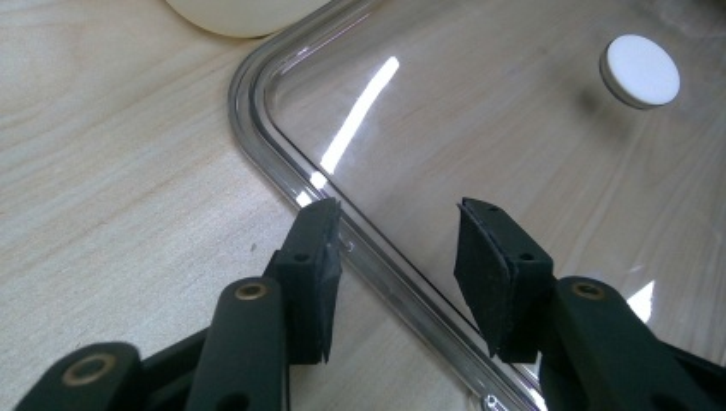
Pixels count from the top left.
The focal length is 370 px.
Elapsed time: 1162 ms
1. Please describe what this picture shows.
A black two-fingered gripper is positioned above a clear plastic tray or lid on a light wood-grain surface, with a small round white object at the upper right and part of a pale, rounded object at the top edge.
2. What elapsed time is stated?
1162 ms
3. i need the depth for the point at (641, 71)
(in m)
Roughly 0.171 m.
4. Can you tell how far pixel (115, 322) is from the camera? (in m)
Roughly 0.089 m.
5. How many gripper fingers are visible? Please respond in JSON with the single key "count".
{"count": 2}
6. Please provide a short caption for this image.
Robotic gripper above a clear plastic tray
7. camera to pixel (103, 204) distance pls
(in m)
Roughly 0.099 m.
